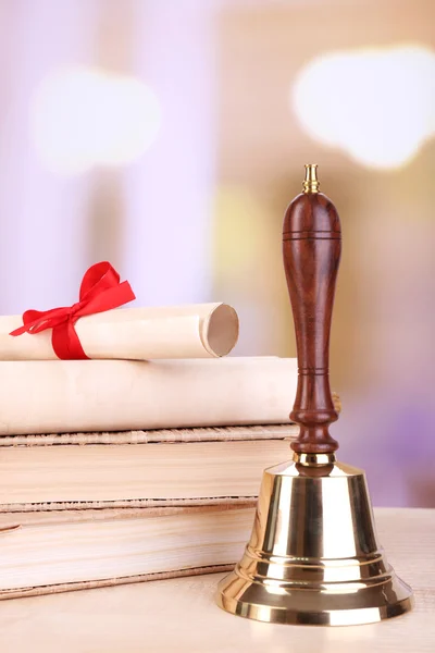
Estimate, in the real 3D scene, the distance from the wooden bell handle @ (313, 308) to the red ribbon @ (88, 304).
A. 8.1 centimeters
B. 17.2 centimeters
Answer: B.
What is the depth value of the brass bell @ (311, 485)?
A. 160.9 centimeters
B. 76.9 centimeters
C. 111.2 centimeters
Answer: B.
Please tell me the depth of the red ribbon @ (88, 304) as seen from the camera.
A. 186.9 centimeters
B. 88.2 centimeters
C. 128.4 centimeters
Answer: B.
What's the range from the camera to the wooden bell handle @ (313, 308)?
A. 309.8 centimeters
B. 154.5 centimeters
C. 77.0 centimeters
D. 38.4 centimeters
Answer: C.
Quick check: how far is the spot at pixel (64, 559) from the brass bell @ (311, 485)?
A. 33.4 centimeters
B. 15.3 centimeters
Answer: B.
Range to the spot at pixel (64, 559)?
A. 52.0 centimeters
B. 81.5 centimeters
Answer: B.
